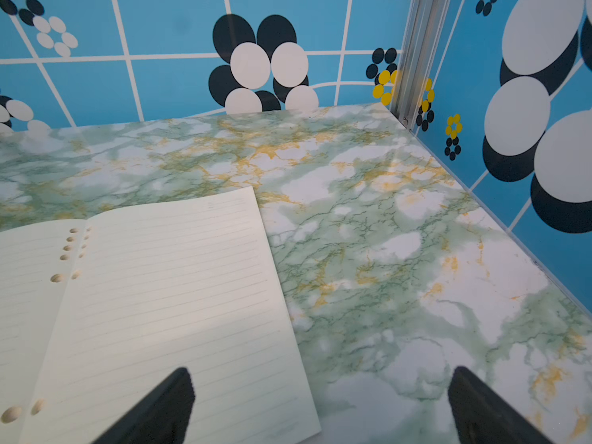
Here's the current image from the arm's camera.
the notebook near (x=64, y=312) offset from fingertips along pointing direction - 0.08 m
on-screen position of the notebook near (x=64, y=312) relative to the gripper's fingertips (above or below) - above
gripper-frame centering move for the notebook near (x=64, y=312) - left 0.17 m / down 0.04 m
